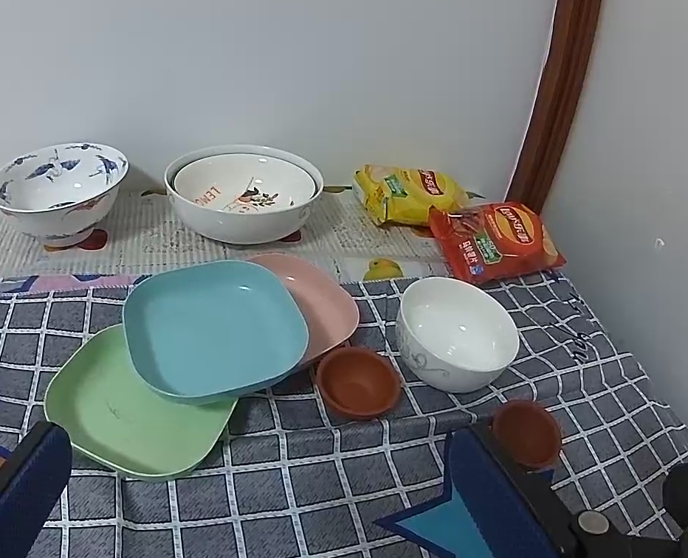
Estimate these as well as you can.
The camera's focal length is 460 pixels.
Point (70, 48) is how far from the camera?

456 mm

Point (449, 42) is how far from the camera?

632 mm

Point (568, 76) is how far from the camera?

674 mm

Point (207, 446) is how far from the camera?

303 mm

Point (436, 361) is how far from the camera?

374 mm

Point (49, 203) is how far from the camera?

508 mm

